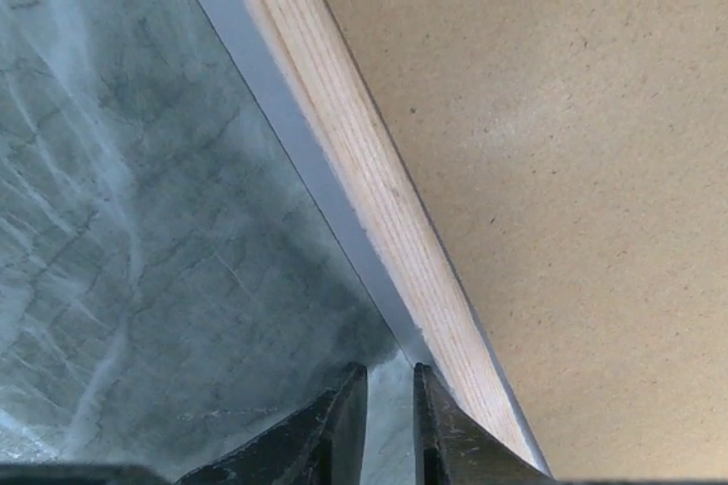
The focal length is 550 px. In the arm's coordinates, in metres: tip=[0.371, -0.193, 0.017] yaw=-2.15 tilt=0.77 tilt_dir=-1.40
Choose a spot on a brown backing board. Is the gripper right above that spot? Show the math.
Brown backing board: at (675, 155)
Spot straight below the gripper: (374, 362)
Offset right in the picture ~ 0.081 m
Offset up in the picture ~ 0.055 m
Picture right, in the arm's axes = (cos(yaw), sin(yaw)) = (cos(-2.15), sin(-2.15)) = (-0.547, -0.837)
Picture up, in the arm's axes = (-sin(yaw), cos(yaw)) = (0.837, -0.547)
Move = offset right * picture right + offset up * picture up = 0.081 * (-0.547, -0.837) + 0.055 * (0.837, -0.547) = (0.002, -0.098) m
New position = tip + move = (0.371, -0.193) + (0.002, -0.098) = (0.373, -0.291) m
Length of the move = sqrt(0.002**2 + (-0.098)**2) = 0.098 m
Lined up (within 0.02 m)? 0.098 >= 0.02, so no
